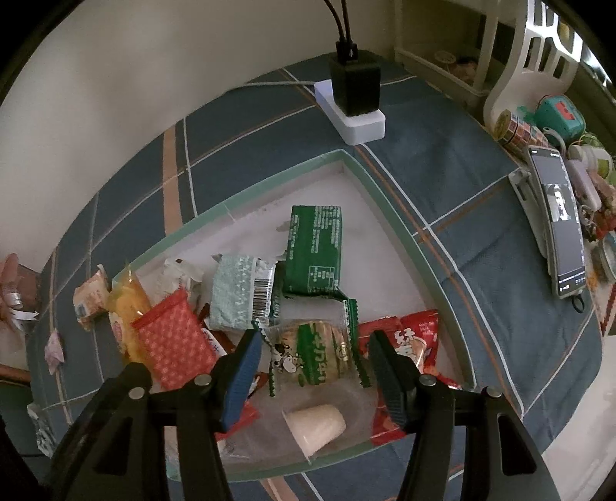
the green-and-white round cracker pack @ [316, 351] z distance from camera = 0.15 meters
distance camera to the tray @ [270, 185] = 0.21 meters
measured depth of the black charger @ [354, 104] = 0.20 meters
point [490, 379] depth estimate = 0.15 meters
line length the green-and-white round cracker pack @ [316, 351] to the black charger @ [354, 104] = 0.23 meters
farther one between point [290, 153] and point [239, 91] = point [239, 91]
greater camera distance (point [445, 122], point [345, 273]) = point [445, 122]
